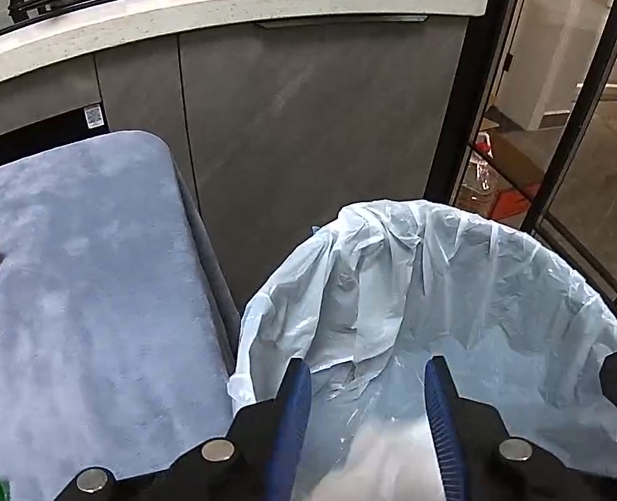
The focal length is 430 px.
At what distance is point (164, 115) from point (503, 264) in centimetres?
51.4

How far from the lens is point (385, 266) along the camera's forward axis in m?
0.305

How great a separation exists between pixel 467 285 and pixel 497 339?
5.9 centimetres

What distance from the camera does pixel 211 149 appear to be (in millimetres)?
672

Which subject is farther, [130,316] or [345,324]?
[345,324]

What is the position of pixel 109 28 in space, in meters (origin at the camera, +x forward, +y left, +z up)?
(0.458, 0.262, 0.279)

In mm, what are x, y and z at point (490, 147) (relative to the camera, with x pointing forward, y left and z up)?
(928, -419, 246)

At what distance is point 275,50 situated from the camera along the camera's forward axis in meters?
0.592

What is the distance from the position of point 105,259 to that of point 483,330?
292 millimetres

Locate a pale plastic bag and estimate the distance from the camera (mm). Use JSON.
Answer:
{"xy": [478, 264], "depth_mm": 300}

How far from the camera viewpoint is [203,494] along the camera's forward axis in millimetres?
66

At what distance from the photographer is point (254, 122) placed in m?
0.671

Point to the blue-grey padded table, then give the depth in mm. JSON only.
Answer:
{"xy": [84, 306], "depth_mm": 239}

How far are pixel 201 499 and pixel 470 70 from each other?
87.7cm

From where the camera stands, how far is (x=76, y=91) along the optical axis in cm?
50.7

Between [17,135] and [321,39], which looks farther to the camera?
[321,39]

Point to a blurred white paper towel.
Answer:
(365,495)

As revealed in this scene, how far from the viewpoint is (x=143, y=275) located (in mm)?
258

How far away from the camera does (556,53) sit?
651 millimetres

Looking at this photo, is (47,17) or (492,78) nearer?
(47,17)
